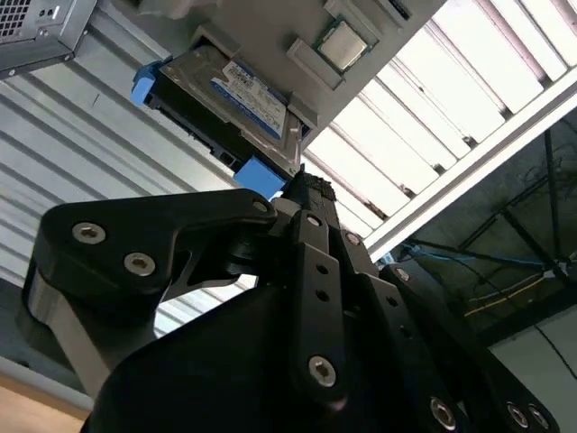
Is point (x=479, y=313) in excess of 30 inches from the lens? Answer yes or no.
Yes.

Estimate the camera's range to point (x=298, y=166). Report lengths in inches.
Roughly 9.3 inches.

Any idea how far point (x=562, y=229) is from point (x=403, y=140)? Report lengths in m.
Roughly 1.370 metres.

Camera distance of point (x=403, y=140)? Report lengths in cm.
Roughly 36.6 centimetres.

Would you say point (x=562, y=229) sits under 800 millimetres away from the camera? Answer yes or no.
No.

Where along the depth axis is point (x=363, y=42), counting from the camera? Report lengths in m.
Roughly 0.300 metres.

